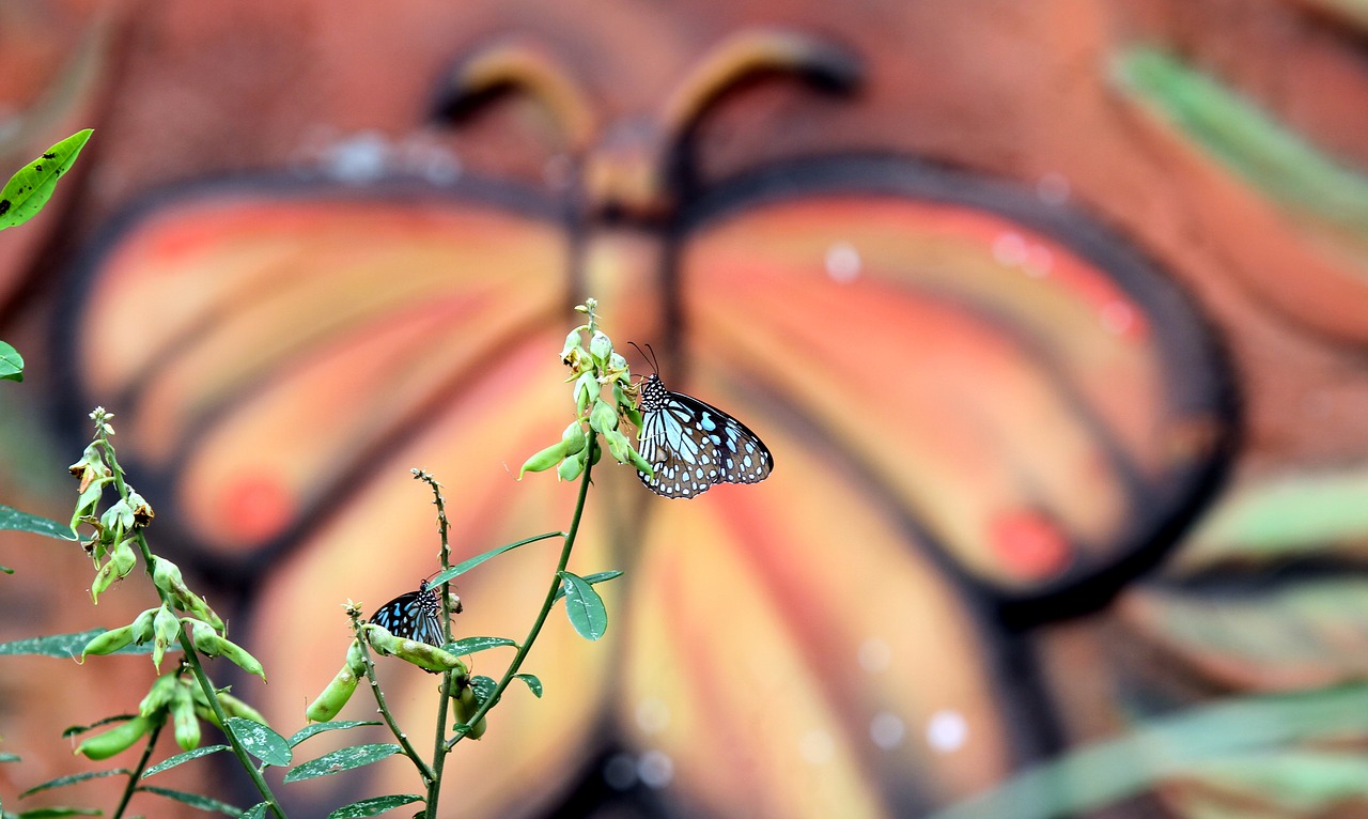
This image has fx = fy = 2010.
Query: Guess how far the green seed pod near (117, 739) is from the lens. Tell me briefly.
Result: Roughly 0.627 m.
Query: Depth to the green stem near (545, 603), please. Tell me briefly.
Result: Close to 0.668 m.
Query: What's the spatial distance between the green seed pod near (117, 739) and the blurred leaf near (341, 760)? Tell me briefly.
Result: About 0.084 m apart.
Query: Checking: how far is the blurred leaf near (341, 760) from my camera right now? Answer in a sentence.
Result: The camera is 0.684 m from the blurred leaf near (341, 760).
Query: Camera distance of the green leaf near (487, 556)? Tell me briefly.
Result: Roughly 0.654 m from the viewpoint.
